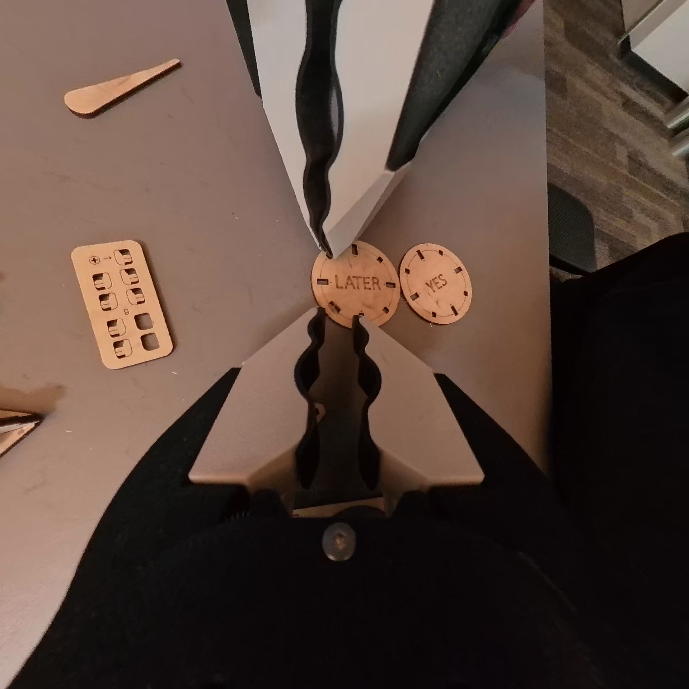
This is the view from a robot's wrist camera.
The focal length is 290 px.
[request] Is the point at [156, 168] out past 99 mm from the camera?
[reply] Yes.
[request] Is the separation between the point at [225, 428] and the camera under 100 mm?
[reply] Yes.
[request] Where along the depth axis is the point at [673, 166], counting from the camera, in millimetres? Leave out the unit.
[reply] 1959
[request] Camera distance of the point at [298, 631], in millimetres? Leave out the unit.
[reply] 41
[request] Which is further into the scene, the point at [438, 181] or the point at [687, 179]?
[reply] point at [687, 179]
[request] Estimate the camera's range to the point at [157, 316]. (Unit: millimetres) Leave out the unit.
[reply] 124
